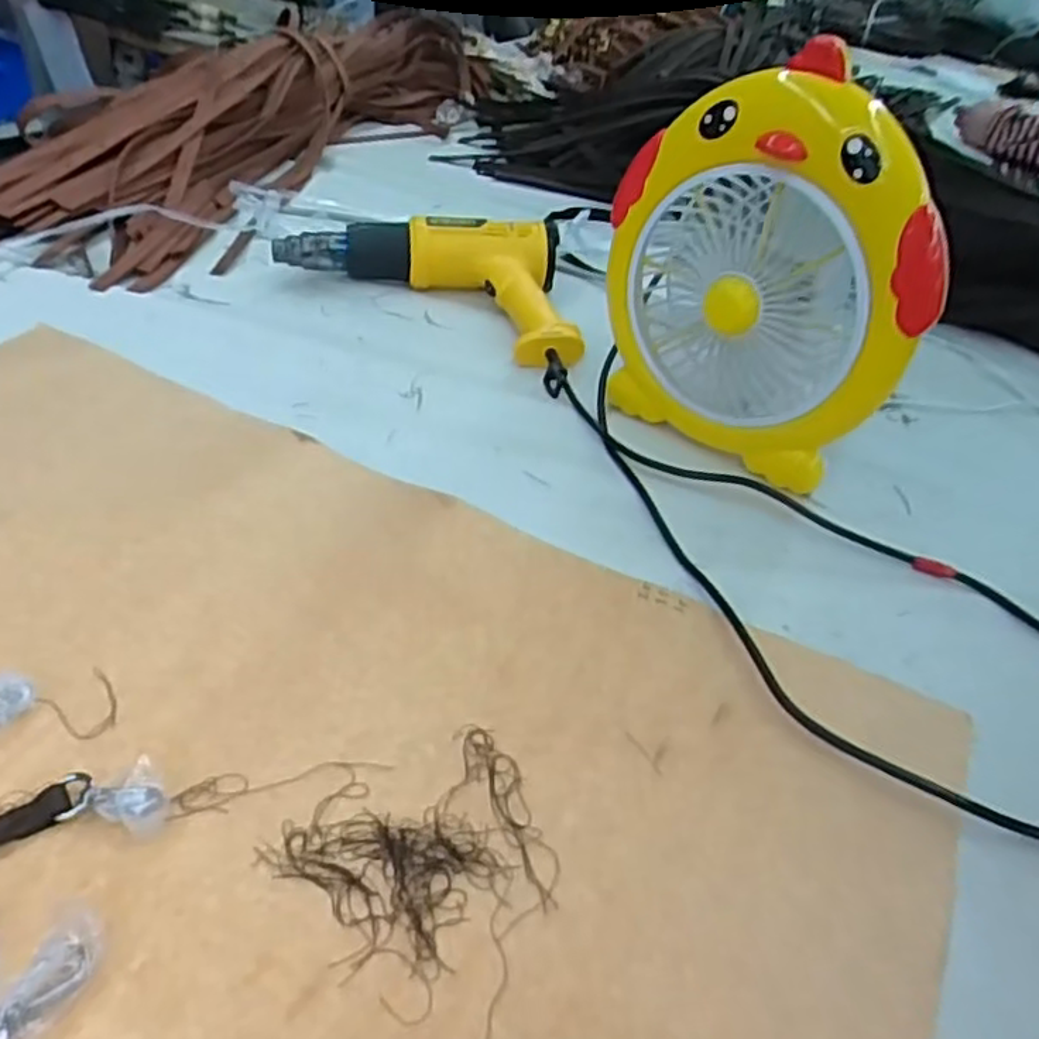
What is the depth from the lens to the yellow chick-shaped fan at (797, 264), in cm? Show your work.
Edges: (809, 41), (809, 494)
True size across the line of sight: about 33.1 cm
Size in pixels = 494 - 41 = 453 px
Focal length: about 860 px
Distance from the camera = focal length * true size / size in pixels = 860 * 33.1 / 453 = 62.8 cm
